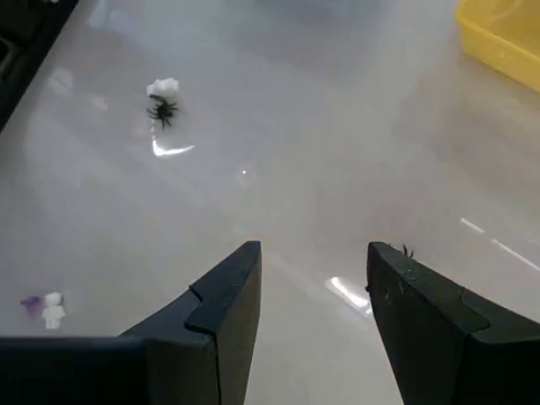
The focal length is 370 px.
Q: What left-right and up-down translation of the end effector aligns it with the yellow basket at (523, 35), leaving depth alone, in centimetres?
A: It needs 17.7 cm to the right and 7.8 cm up.
Q: Please report the left/right offset of the spider at (163, 111) from the gripper. (Unit: centimetres)
A: Maybe 13.6 cm to the left.
Q: How far away along the pointing direction is the spider at (163, 111) from the gripper fingertips, in centimetres?
A: Looks like 27.7 cm.
Q: Would the yellow basket remain out ahead of the end effector after it moves 40 cm forward? Return a boolean.
A: false
